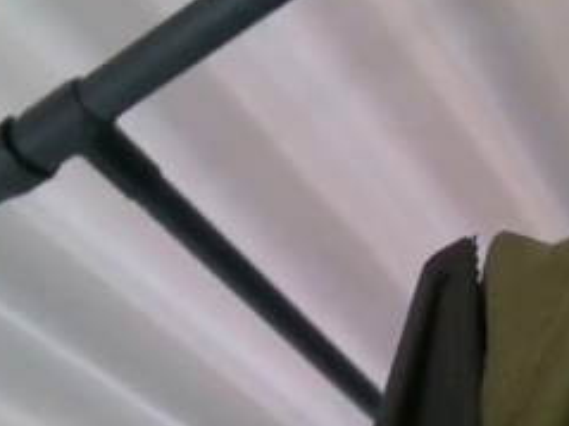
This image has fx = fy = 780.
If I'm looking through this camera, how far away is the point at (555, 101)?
1075 mm

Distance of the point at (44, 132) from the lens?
410 mm

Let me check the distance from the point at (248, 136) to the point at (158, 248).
231 mm

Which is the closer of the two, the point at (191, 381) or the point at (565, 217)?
the point at (565, 217)

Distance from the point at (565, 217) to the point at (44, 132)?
962 mm

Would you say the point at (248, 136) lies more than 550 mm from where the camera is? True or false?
true

